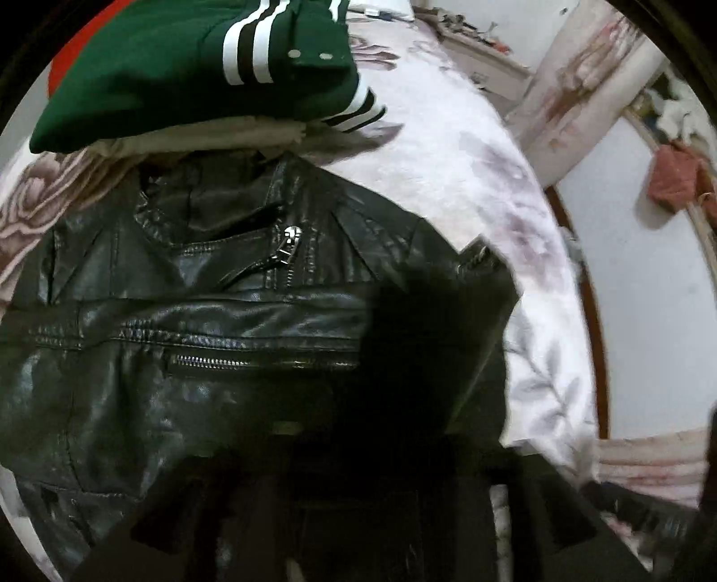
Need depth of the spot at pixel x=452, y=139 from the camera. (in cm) 27.6 centimeters.
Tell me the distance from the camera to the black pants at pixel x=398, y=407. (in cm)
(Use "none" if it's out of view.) none
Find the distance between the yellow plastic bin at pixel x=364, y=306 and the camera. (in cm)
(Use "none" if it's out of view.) none
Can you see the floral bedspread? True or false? True.
